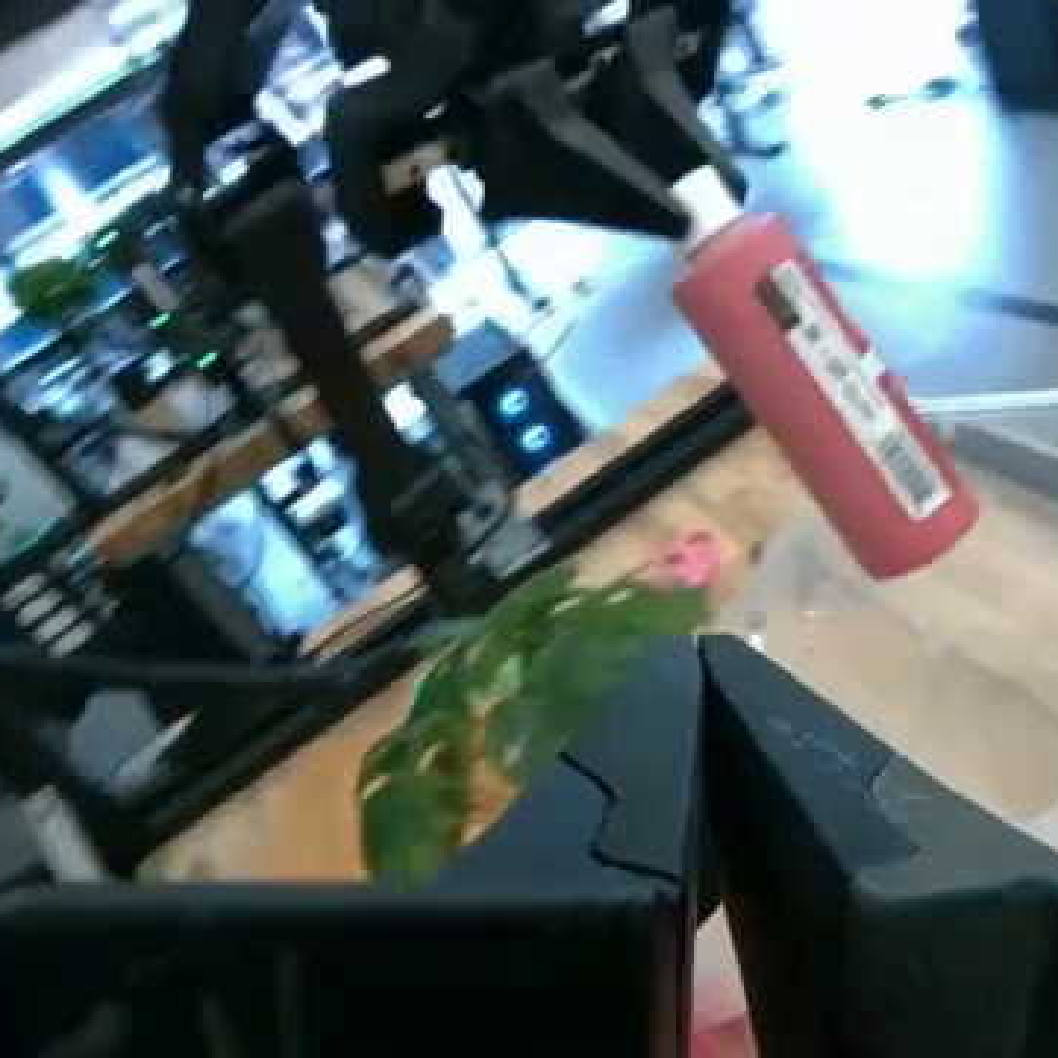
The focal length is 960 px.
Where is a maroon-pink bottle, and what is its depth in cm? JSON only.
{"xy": [818, 386], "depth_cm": 33.1}
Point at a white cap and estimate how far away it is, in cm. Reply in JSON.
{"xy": [700, 189], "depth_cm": 33.5}
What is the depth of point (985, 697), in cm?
53.7
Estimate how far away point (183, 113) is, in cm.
54.3
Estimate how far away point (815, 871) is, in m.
0.066
